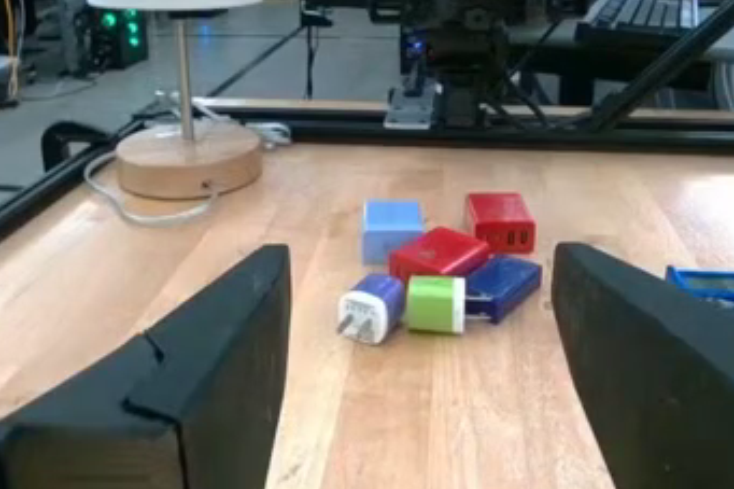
Increasing the gripper's distance from the red charger seen at (500, 222) requires a lateral move to the left.
The correct sideways move for the gripper to line up with the red block seen at (446, 255) is to the right.
For the red block seen at (446, 255) to end up where the pale blue block seen at (394, 222) is, the camera-frame move is 1.3 inches to the left, 0.6 inches up and 1.8 inches forward.
